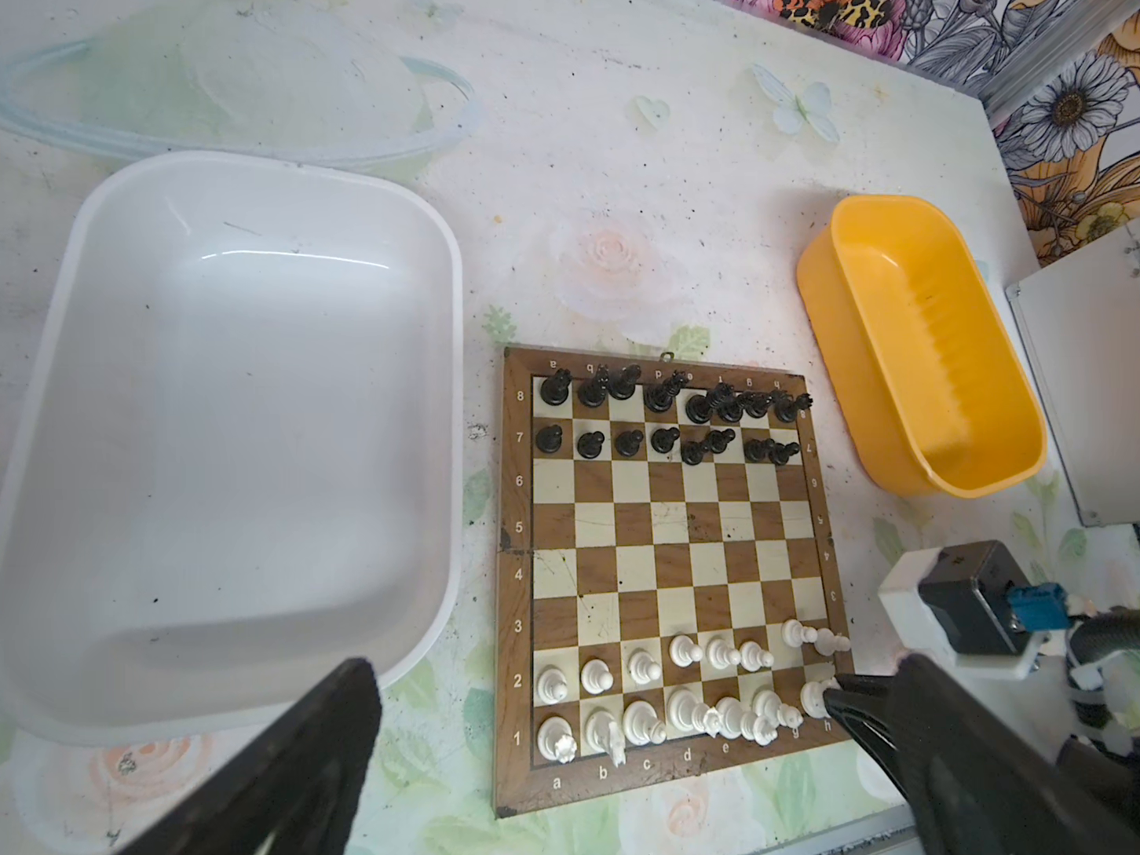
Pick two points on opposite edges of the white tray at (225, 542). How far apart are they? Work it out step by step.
True span ≈ 24.7 cm
Opposite edges: (194, 732), (283, 162)
Apparent span = √((283 − 194)² + (732 − 162)²) = 577 px
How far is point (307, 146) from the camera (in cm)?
35.5
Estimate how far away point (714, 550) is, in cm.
35.2
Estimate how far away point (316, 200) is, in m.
0.30
